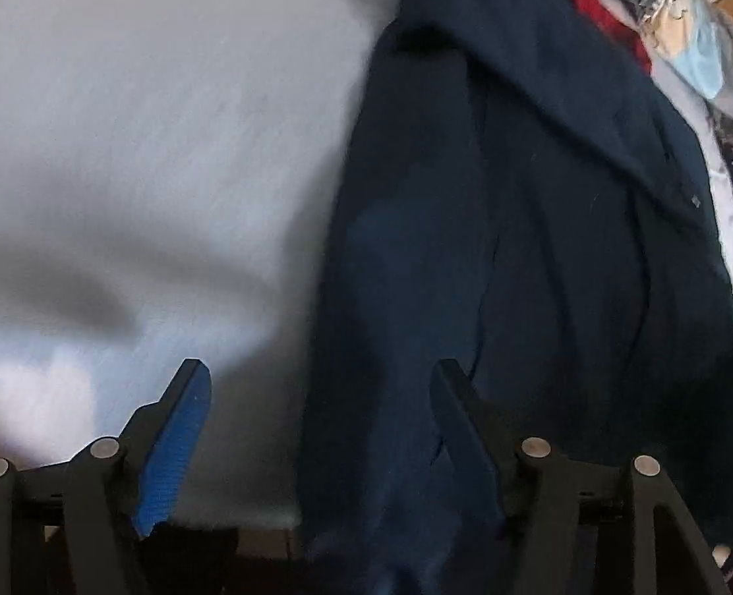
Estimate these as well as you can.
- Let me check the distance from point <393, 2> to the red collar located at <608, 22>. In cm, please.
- 36.4 centimeters
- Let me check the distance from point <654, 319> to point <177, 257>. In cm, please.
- 29.7 centimeters
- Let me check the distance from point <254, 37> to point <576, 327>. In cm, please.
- 23.6 centimeters
